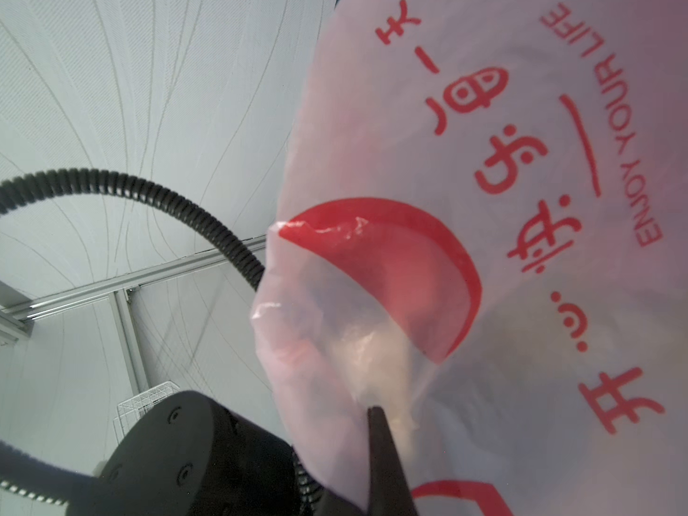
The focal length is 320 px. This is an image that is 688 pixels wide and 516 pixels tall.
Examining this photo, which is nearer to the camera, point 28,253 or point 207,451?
point 207,451

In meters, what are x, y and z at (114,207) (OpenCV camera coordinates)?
(-0.417, -0.087, 0.599)

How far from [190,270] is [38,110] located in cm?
51.8

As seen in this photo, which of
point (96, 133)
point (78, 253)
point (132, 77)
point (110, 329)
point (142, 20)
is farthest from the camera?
point (110, 329)

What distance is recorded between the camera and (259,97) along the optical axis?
0.539 meters

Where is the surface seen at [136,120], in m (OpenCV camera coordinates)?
(-0.298, -0.186, 0.470)

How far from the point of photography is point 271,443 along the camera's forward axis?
0.466 ft

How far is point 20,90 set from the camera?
37.7 cm

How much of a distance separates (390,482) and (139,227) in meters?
0.761

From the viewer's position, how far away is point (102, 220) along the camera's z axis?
2.019 ft

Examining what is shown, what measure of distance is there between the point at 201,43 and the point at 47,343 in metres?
0.697

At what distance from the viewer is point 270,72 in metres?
0.508

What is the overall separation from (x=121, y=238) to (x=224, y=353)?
338 mm

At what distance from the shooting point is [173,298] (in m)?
0.838

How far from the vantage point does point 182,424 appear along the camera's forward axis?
0.414 feet

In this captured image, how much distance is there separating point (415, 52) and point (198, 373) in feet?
2.737

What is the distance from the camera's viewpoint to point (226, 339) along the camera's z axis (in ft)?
2.731

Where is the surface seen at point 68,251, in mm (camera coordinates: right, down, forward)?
(-535, -12, 647)

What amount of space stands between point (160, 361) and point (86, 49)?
0.616 meters

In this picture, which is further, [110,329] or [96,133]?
[110,329]

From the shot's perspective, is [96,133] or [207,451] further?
[96,133]

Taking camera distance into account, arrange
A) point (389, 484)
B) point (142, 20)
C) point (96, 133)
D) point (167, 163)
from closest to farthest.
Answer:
point (389, 484) < point (142, 20) < point (96, 133) < point (167, 163)

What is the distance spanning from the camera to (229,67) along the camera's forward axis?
46.7 cm
